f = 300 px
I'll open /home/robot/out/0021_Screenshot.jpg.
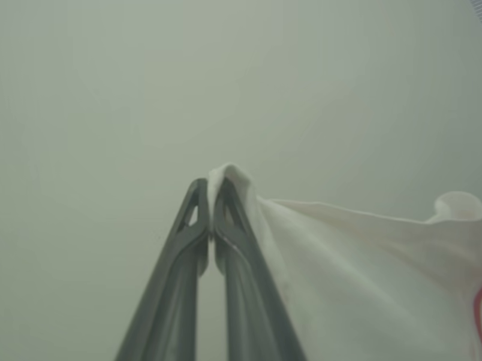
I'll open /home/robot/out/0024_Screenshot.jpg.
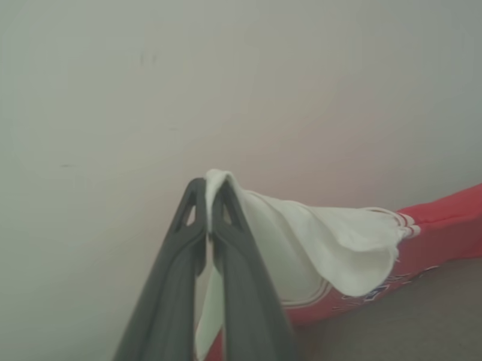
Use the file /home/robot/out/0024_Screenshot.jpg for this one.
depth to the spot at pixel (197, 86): 0.307 metres
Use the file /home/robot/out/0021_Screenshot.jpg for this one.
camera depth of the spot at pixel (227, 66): 0.533 metres
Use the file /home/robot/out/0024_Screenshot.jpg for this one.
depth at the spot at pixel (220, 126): 0.332 metres
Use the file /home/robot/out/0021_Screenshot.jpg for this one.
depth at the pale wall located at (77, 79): 0.476 metres
